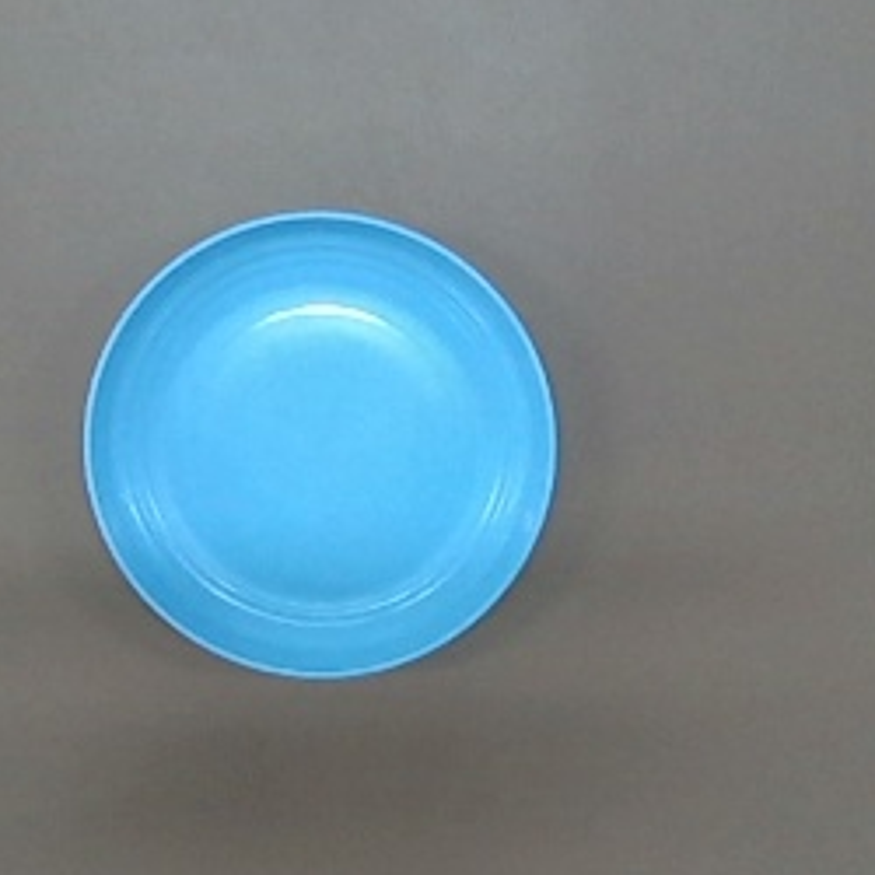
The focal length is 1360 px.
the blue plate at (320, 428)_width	20 cm
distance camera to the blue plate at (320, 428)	59 cm
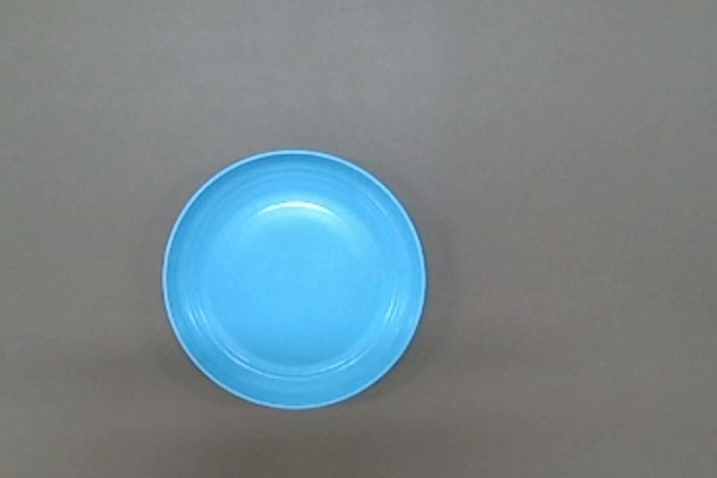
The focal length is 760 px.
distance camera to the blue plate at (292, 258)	59 cm
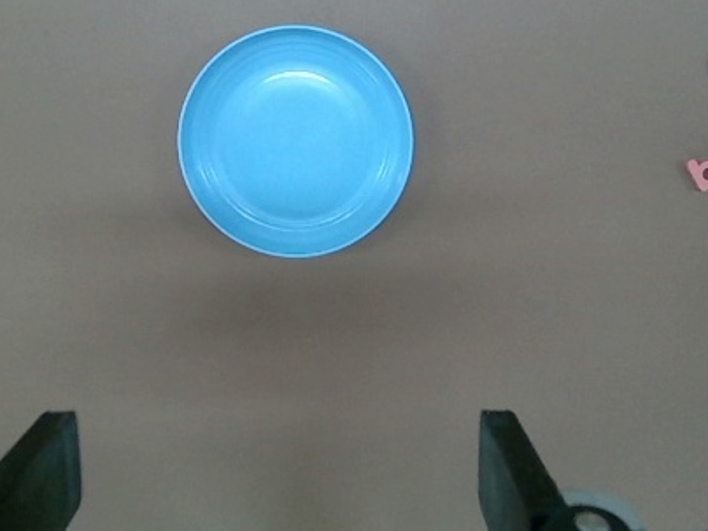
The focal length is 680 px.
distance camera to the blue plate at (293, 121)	59 cm
